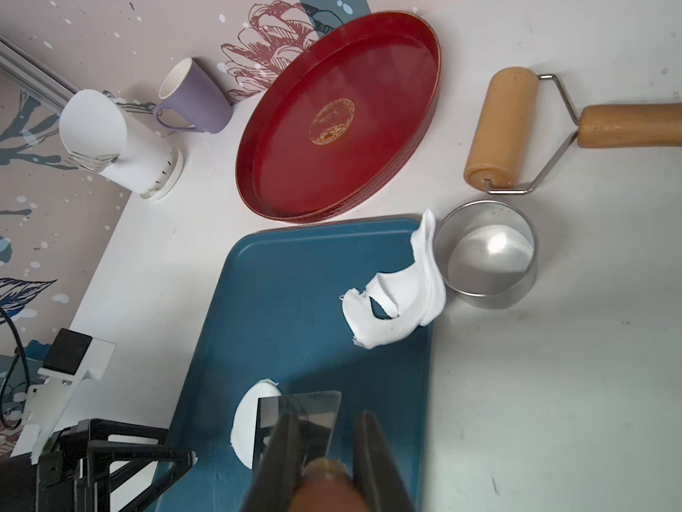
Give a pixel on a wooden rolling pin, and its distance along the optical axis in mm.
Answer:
(501, 127), 269 mm

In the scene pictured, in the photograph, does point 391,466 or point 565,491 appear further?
point 565,491

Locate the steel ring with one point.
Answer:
[490,252]

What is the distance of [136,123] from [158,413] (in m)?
0.445

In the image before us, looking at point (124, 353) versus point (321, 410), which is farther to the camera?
point (124, 353)

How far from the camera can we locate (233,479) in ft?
1.008

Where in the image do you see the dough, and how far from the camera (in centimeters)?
(397, 304), 28.9 centimeters

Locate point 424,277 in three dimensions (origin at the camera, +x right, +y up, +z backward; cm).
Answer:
(6.3, -1.5, -26.3)

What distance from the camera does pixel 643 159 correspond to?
245mm

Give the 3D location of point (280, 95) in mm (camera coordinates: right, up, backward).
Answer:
(-95, 237, -520)

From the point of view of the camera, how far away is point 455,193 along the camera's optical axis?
1.020 ft

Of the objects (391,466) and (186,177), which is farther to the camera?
(186,177)

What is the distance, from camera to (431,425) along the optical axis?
0.821 feet

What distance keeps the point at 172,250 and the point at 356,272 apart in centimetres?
35.2

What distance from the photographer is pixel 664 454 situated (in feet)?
0.623

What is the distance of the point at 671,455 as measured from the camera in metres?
0.189

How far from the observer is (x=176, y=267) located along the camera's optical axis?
50.6 centimetres

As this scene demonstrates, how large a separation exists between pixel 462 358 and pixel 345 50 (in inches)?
16.93

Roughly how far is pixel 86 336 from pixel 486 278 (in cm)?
35.1

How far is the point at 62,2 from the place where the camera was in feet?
1.669
